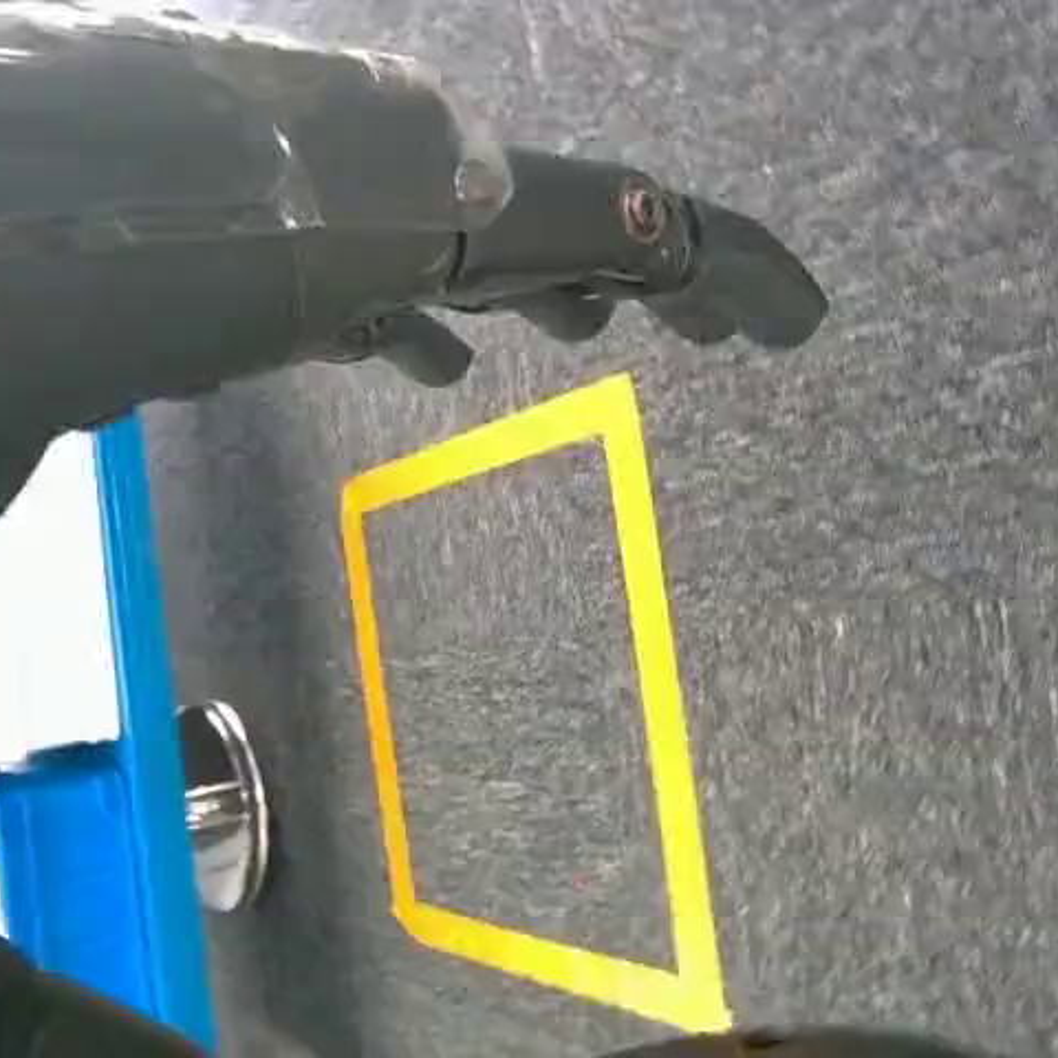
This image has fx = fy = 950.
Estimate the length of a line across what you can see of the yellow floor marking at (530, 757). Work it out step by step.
Physical size ≈ 50.2 cm
Edge pixels: (481, 429), (565, 989)
Size in pixels = sqrt((565 - 481)^2 + (989 - 429)^2) = 566 px
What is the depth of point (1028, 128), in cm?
53.7
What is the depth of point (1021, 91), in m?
0.54
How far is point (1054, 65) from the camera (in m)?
0.53
